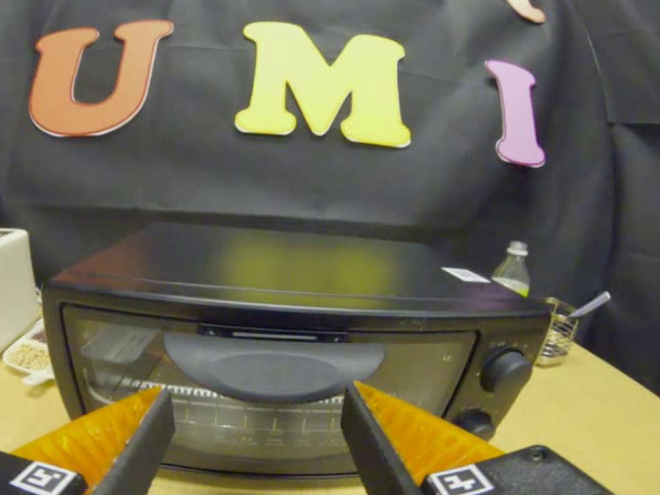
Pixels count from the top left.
(1) Tell me how far into the scene the black toaster oven @ 276,290 sits, measured from the camera. Report lengths in meters.
Solution: 0.198 metres
(2) If I'm looking through this camera, how far away is the grey door handle @ 271,365 (meters)?
Solution: 0.162 metres
(3) Please tell me the depth of the small bottle @ 511,269 as seen from the camera. Report lengths in meters.
Solution: 0.453 metres
(4) the camera and point 349,46 more than 0.3 metres apart?
Solution: Yes
(5) Depth of point 291,213 from the viewer (meters)?
Solution: 0.640 metres
(6) From where this photo was taken, how far away is point 348,178 (meters)?
Solution: 0.658 metres
